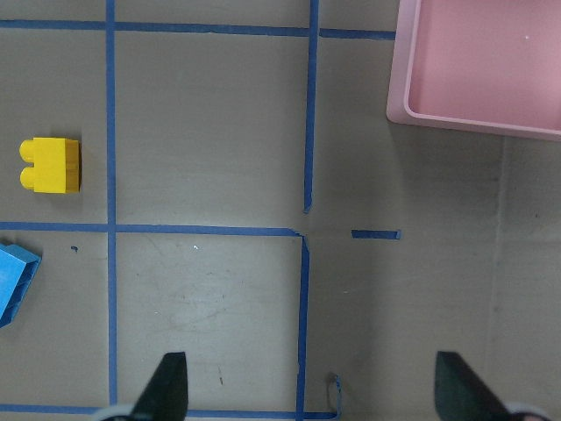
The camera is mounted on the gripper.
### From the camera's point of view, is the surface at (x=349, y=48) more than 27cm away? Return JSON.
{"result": true}

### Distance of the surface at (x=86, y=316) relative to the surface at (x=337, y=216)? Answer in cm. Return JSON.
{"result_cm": 34.1}

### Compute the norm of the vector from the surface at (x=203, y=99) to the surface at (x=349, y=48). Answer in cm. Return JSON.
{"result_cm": 18.5}

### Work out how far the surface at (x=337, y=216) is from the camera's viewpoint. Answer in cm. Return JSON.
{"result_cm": 50.4}

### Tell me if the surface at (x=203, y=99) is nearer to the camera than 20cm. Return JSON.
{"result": false}

